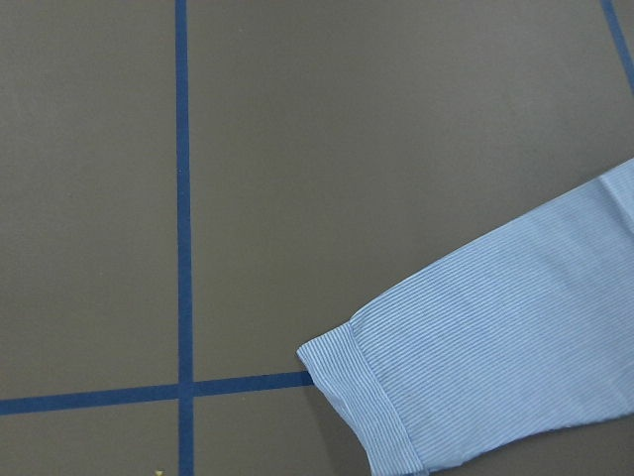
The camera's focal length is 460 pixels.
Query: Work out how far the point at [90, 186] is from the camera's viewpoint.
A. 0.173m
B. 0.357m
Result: B
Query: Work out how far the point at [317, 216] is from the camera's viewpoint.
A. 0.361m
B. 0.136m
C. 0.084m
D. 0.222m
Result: A
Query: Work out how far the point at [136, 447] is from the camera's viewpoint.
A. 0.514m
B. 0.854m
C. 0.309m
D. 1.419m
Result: C
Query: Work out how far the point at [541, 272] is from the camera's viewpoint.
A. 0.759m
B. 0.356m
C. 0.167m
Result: B
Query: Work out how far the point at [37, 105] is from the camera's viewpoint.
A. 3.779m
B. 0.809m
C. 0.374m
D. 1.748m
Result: C
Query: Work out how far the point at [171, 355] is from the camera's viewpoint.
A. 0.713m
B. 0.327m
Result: B
